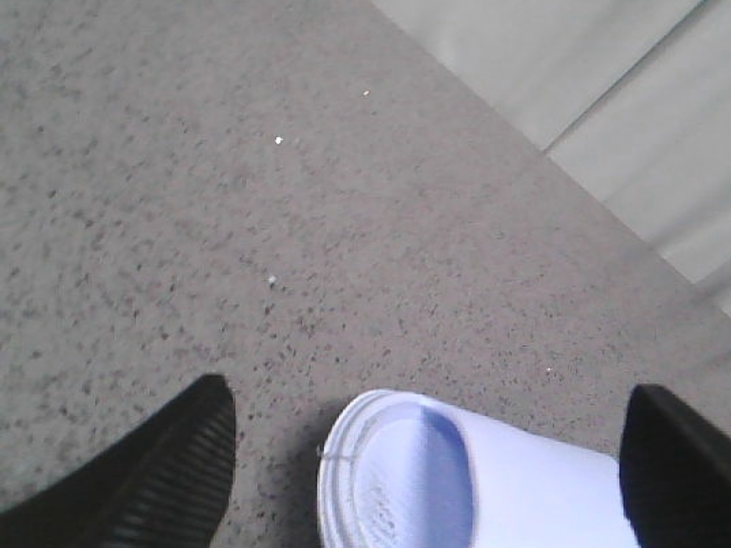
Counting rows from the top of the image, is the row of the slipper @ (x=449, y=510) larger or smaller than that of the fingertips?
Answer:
larger
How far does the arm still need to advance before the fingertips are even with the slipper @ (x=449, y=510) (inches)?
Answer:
3.6
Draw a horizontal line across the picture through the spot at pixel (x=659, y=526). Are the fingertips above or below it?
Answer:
above
